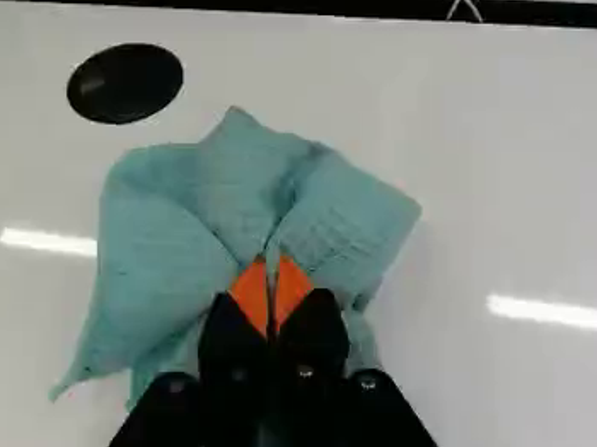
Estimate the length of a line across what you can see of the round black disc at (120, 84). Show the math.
Physical span ~ 8.8 cm
Edges: (68, 102), (182, 65)
Span in pixels = sqrt((182 - 68)**2 + (102 - 65)**2) = 120 px
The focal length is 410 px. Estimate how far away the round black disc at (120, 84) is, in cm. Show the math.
Depth = focal length * physical span / span in pixels = 410 * 8.8 / 120 = 30.1 cm
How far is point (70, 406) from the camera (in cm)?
19.4
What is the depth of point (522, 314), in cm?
21.0
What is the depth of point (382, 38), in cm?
32.4
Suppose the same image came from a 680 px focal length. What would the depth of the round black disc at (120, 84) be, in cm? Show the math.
Depth = focal length * physical span / span in pixels = 680 * 8.8 / 120 = 49.9 cm
